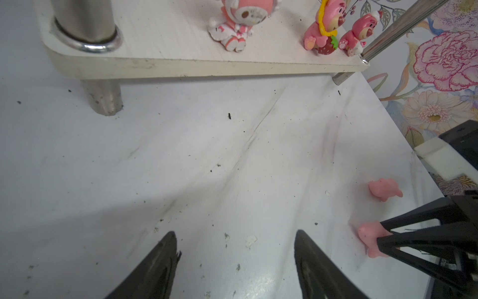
> If the pink pig near (x=384, y=188) and the white-pink toy near (x=243, y=14) were lined up directly in front of the lens without changing how far each is from it, which would stay fully visible, the pink pig near (x=384, y=188) or the white-pink toy near (x=243, y=14)?
the white-pink toy
> Scanning this photo from bottom to top, which of the pink pig near (x=384, y=188) or the white-pink toy near (x=243, y=14) do you reach last?
the white-pink toy
